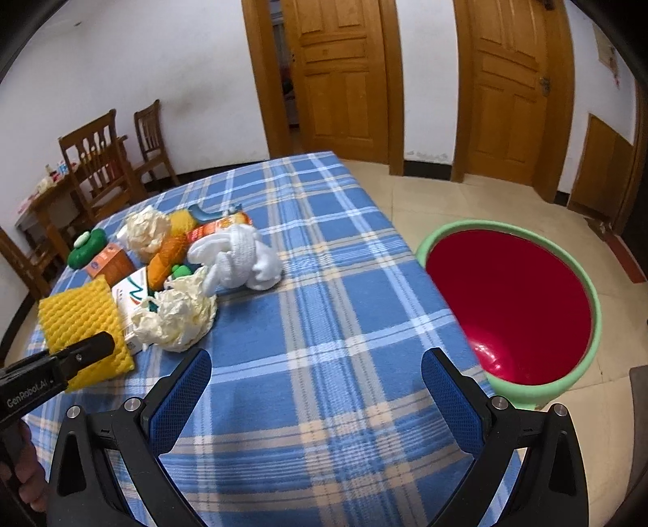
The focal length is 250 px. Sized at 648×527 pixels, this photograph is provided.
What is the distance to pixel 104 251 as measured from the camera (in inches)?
8.14

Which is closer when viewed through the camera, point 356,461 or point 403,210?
point 356,461

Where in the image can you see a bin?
(527, 391)

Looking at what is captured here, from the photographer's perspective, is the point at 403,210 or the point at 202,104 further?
the point at 202,104

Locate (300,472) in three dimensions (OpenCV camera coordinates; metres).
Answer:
(-0.009, 0.101, 0.101)

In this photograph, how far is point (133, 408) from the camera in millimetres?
58

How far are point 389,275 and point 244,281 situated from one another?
0.112m

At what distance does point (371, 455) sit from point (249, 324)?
120 millimetres

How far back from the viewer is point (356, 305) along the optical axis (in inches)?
6.93

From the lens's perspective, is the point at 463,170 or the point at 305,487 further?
the point at 463,170

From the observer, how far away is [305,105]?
1.701 m

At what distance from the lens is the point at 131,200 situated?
1.189 m

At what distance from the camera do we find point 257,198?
1.048ft

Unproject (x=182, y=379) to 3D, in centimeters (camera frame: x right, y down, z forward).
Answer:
(-5.3, 3.9, 8.1)

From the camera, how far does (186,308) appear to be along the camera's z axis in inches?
5.65

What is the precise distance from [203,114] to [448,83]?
177.4 cm

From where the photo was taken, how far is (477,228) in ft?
0.928

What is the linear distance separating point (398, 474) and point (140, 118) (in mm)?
2684
